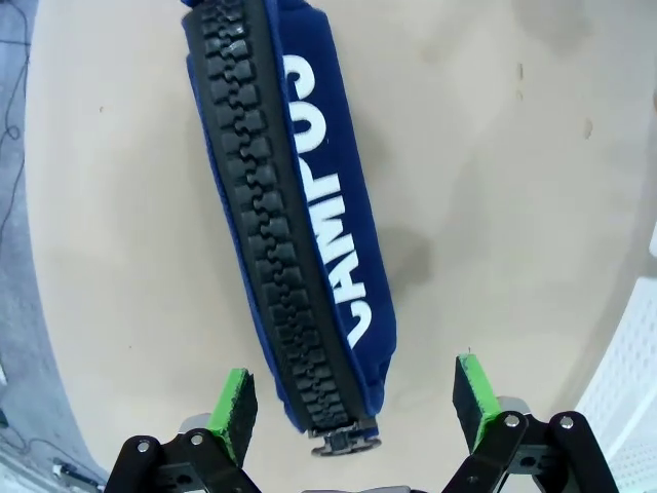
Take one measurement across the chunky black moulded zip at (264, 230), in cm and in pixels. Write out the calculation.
Real size ≈ 2.2 cm
Endpoints: (239, 237), (306, 219)
Size in the image = √((306 - 239)² + (237 - 219)²) = 69 px
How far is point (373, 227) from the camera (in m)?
0.202
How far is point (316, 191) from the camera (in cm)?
17.5
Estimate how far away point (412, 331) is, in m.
0.231
